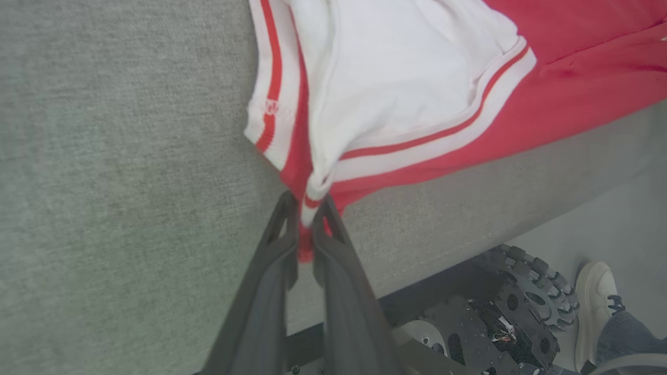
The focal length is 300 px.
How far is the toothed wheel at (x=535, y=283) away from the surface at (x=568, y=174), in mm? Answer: It comes to 314 mm.
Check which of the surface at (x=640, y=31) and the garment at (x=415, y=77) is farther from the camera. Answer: That's the surface at (x=640, y=31).
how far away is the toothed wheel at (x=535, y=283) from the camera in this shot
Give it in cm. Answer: 47.8 cm.
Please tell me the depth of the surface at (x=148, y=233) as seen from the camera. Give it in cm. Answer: Close to 11.5 cm.
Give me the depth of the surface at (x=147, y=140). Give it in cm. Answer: It's about 11.1 cm away.
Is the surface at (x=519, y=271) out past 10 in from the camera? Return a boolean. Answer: true
